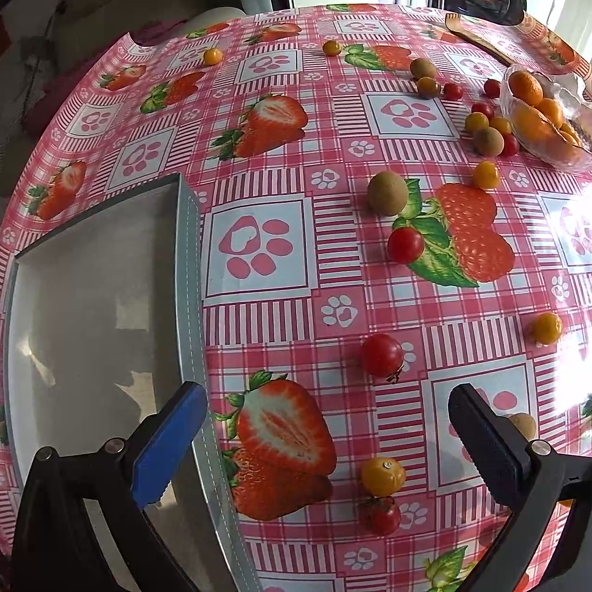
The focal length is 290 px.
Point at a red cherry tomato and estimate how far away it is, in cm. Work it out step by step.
Position in the image: (405, 245)
Edges: (405, 226), (405, 264)
Apparent size = 264 − 226 = 38 px
Actual size ≈ 2.1 cm
Depth = focal length × actual size / apparent size = 290 × 2.1 / 38 = 16.0 cm
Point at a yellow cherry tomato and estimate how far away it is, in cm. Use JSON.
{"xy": [382, 475], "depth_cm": 11.9}
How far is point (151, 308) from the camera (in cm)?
16.4
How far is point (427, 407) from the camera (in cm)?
14.3
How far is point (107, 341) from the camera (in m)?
0.159
